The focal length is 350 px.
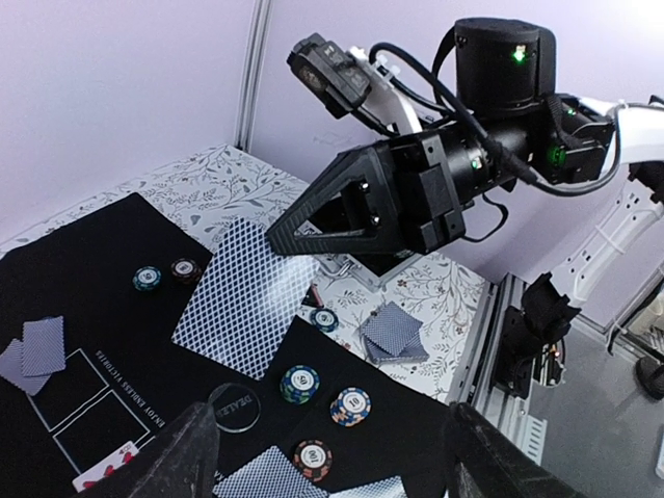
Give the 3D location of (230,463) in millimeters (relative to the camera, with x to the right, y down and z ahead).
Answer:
(-106, 225, 315)

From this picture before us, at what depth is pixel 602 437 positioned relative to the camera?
16.28 inches

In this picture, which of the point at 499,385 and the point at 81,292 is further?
the point at 499,385

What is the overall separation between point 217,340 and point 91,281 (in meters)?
0.37

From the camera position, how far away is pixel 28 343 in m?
0.33

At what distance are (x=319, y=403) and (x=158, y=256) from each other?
0.33 m

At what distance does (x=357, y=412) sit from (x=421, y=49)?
61.3 cm

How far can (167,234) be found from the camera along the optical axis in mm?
553

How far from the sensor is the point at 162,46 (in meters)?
0.54

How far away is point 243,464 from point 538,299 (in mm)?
438

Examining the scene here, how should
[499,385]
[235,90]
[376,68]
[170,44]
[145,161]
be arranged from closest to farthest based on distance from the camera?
1. [376,68]
2. [499,385]
3. [170,44]
4. [145,161]
5. [235,90]

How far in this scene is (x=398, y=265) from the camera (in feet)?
1.94

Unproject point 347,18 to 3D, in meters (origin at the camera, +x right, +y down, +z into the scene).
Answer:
(0.033, -0.469, 0.617)

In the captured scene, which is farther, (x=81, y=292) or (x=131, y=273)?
(x=131, y=273)

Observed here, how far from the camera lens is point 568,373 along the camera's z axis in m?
0.51

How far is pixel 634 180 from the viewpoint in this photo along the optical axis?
339 millimetres

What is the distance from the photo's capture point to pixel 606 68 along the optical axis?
1.378 feet

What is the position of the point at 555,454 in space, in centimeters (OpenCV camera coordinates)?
(32.4, 30.0, 38.4)

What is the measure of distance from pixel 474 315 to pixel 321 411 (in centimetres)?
33.1

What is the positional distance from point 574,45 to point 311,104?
56.4 centimetres

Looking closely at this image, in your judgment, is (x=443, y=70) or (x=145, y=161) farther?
(x=145, y=161)

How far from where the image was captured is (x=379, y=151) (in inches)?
7.74

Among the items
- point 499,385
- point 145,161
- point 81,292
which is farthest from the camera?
point 145,161
